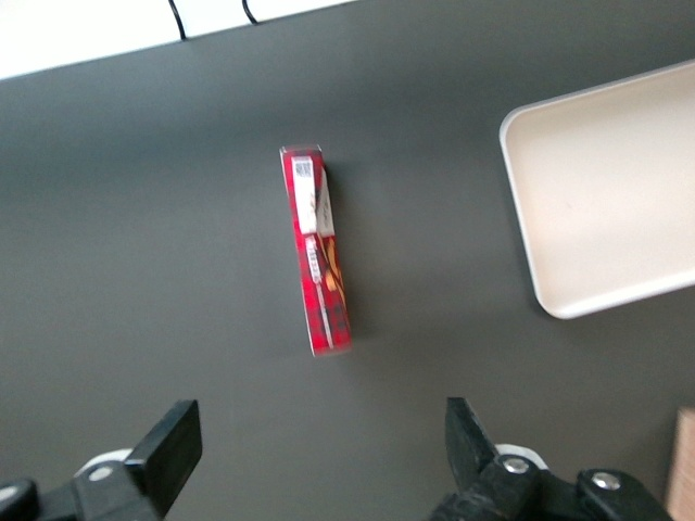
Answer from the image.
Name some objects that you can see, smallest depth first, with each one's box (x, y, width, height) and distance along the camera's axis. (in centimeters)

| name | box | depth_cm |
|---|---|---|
| red box | [280, 145, 71, 211] | 42.2 |
| white plastic tray | [501, 61, 194, 258] | 52.5 |

